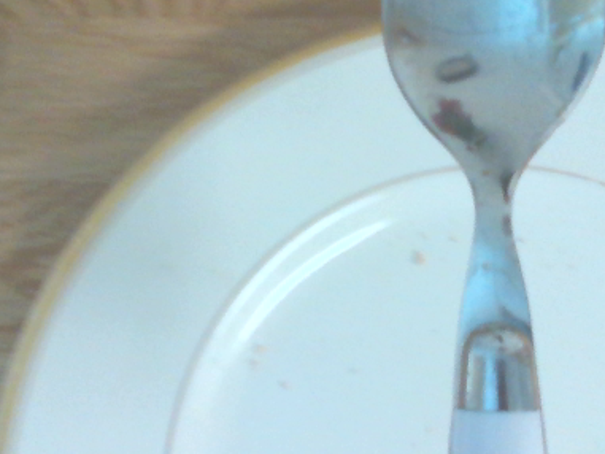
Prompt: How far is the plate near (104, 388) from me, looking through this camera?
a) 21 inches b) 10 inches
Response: b

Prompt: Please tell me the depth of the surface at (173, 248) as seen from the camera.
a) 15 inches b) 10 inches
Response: b

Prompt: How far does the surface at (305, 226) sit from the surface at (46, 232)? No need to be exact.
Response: 3 inches

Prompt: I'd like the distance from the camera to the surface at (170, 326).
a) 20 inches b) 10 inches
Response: b

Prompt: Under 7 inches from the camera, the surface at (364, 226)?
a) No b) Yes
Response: a

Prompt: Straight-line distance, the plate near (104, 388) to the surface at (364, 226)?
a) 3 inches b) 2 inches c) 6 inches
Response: a

